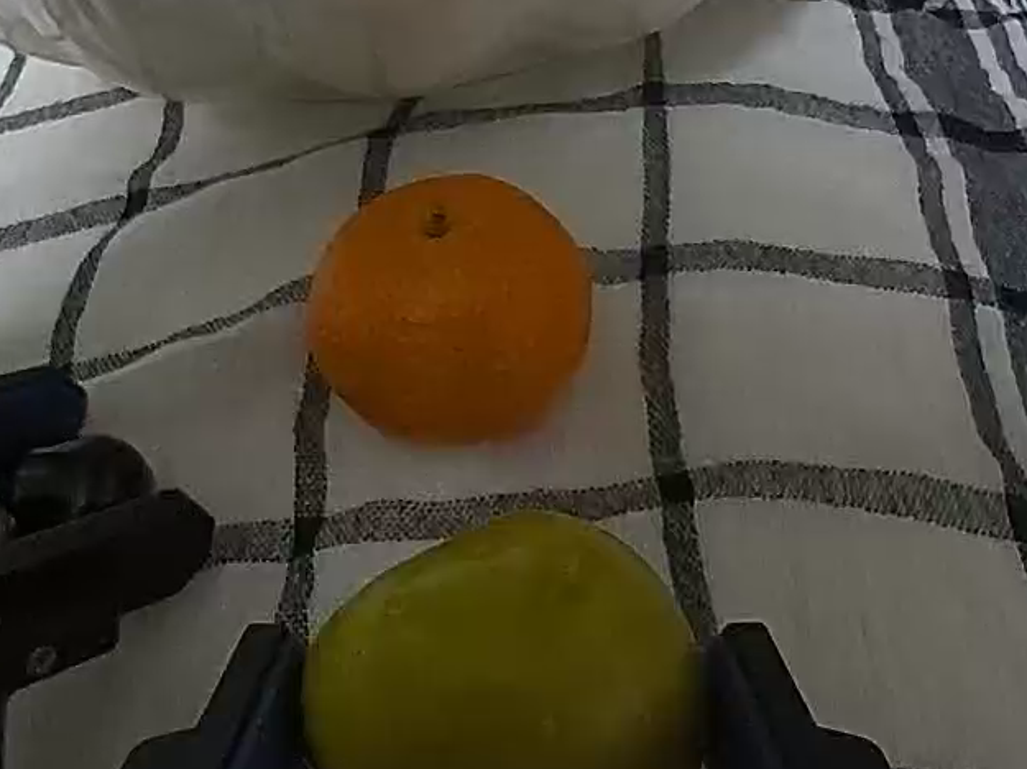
Q: Suppose a depth-based mist overlay is applied to the picture. Which of the green fruit at (503, 699) or the orange at (451, 308) would be hidden less by the mist?
A: The green fruit
Q: Which vertical edge of the frame is not the closest one to the white bowl at (327, 33), left or right?
A: Right
Q: Suppose a robot must pull the white bowl at (327, 33), not push it, so it ends up further off-centre in the image. Which side of the white bowl at (327, 33) should the gripper hold, right or left?
A: Left
